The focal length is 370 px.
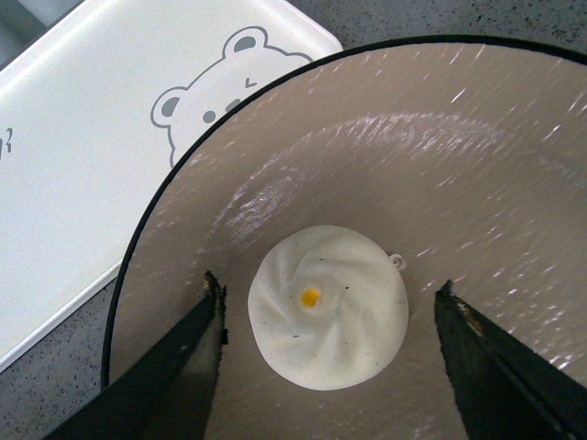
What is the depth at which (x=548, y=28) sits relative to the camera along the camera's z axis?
7.42 inches

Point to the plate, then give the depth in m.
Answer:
(459,165), 0.146 m

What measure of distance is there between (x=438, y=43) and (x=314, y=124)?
0.06m

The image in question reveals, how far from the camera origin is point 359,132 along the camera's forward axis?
0.16m

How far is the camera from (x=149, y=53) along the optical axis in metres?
0.30

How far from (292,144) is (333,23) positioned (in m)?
0.13

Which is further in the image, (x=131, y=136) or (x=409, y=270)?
(x=131, y=136)

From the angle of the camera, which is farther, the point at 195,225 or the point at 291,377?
the point at 195,225

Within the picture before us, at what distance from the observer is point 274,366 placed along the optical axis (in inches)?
4.83

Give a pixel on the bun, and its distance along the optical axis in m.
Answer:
(328, 308), 0.119 m

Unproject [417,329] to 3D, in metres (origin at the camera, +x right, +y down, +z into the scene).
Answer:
(0.046, 0.038, 0.135)

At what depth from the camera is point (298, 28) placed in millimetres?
244

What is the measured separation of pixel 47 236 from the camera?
0.26 meters

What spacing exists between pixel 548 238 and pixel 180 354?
0.416ft

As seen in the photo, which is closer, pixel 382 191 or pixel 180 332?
pixel 180 332

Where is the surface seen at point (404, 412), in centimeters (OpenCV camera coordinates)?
(3.9, 6.5, 12.6)

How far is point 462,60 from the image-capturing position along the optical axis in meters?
0.14

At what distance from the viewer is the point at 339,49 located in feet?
0.70

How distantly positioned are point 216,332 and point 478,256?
0.10 m
